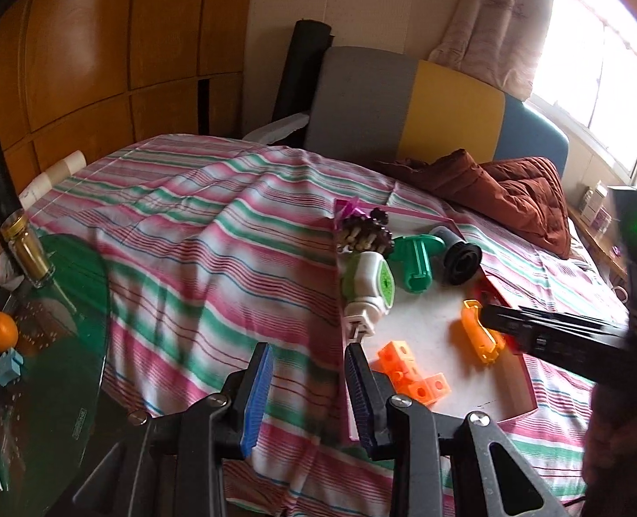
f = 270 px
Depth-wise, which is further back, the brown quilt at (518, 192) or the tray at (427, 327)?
My answer is the brown quilt.

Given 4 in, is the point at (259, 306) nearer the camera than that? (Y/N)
N.

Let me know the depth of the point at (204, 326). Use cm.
Roughly 21.1 cm from the viewpoint.

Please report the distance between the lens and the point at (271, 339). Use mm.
Somewhere near 220 mm.

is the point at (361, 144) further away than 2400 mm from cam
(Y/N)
N.

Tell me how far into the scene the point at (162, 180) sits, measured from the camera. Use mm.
The camera is 417 mm from the point at (162, 180).

